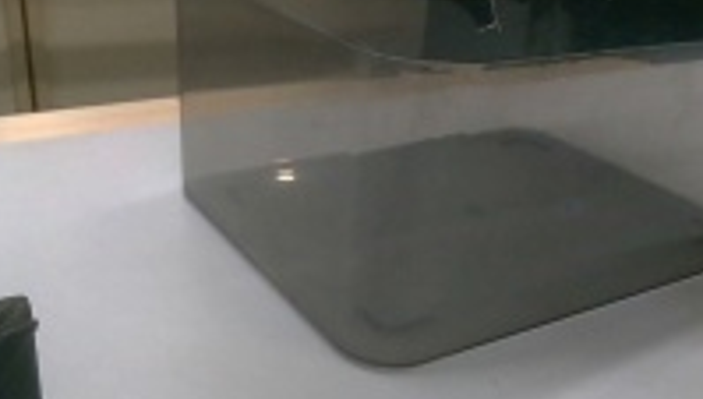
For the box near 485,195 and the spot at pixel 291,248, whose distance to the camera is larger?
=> The spot at pixel 291,248
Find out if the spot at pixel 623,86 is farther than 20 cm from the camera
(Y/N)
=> Y
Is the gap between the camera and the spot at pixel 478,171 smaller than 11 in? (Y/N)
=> Y
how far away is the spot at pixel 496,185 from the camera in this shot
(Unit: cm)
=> 22.6 cm
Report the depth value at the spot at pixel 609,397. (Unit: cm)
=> 24.0 cm
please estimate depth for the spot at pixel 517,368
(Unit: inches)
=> 9.8 in
